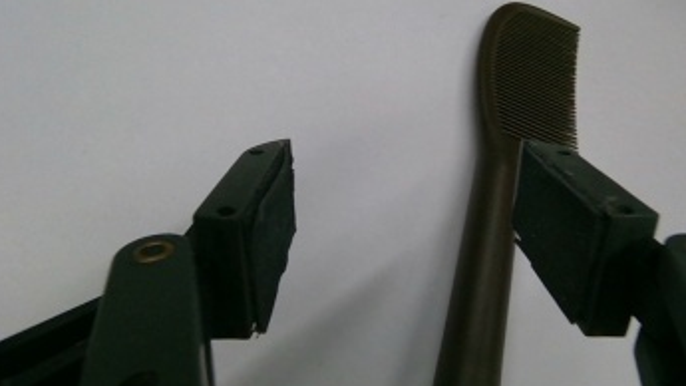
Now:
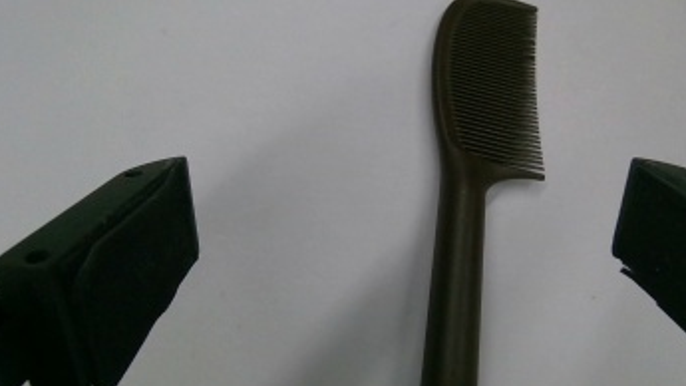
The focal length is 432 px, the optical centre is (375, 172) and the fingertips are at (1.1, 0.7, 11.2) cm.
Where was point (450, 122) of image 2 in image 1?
[492, 107]
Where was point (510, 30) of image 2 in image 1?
[552, 40]
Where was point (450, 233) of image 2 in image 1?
[486, 204]
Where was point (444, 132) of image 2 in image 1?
[485, 113]
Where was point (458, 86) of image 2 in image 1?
[501, 77]
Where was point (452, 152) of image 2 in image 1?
[492, 132]
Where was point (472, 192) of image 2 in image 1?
[510, 169]
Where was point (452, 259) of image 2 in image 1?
[487, 228]
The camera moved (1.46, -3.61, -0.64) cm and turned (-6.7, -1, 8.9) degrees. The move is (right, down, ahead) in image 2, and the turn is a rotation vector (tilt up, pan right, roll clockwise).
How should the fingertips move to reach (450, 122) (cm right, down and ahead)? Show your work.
Same point in image 1: (492, 107)
Lens distortion: small
With the camera's turn undone = (492, 107) rotated by (6.7, 1, -8.9) degrees = (488, 35)
Disparity in y = 35 - 122 = -87 px
Pixels from centre = 35 - 172 = -137 px
Depth = (focal length × move down - pixels from centre × move ahead) / disparity = (432 × (-3.61) - (-137) × (-0.64)) / (-87) = (-1559.52 - 87.68) / (-87) = -1647.2 / (-87) = 18.9 cm
Right of the camera = (x - centre x) × depth / focal length = (450 - 375) × 18.9 / 432 = 3.3 cm
Down from the camera = (y - centre y) × depth / focal length = (122 - 172) × 18.9 / 432 = -2.2 cm
Offset = (right, down, depth) - fingertips = (3.3, -2.2, 18.9) - (1.1, 0.7, 11.2) = (2.2, -2.9, 7.7) cm
Between the fingers? no
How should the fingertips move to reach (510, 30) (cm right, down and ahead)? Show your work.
Same point in image 1: (552, 40)
Lens distortion: small
With the camera's turn undone = (552, 40) rotated by (6.7, 1, -8.9) degrees = (542, -47)
Disparity in y = -47 - 30 = -77 px
Pixels from centre = -47 - 172 = -219 px
Depth = (focal length × move down - pixels from centre × move ahead) / disparity = (432 × (-3.61) - (-219) × (-0.64)) / (-77) = (-1559.52 - 140.16) / (-77) = -1699.68 / (-77) = 22.1 cm
Right of the camera = (x - centre x) × depth / focal length = (510 - 375) × 22.1 / 432 = 6.9 cm
Down from the camera = (y - centre y) × depth / focal length = (30 - 172) × 22.1 / 432 = -7.3 cm
Offset = (right, down, depth) - fingertips = (6.9, -7.3, 22.1) - (1.1, 0.7, 11.2) = (5.8, -8.0, 10.9) cm
Between the fingers? no
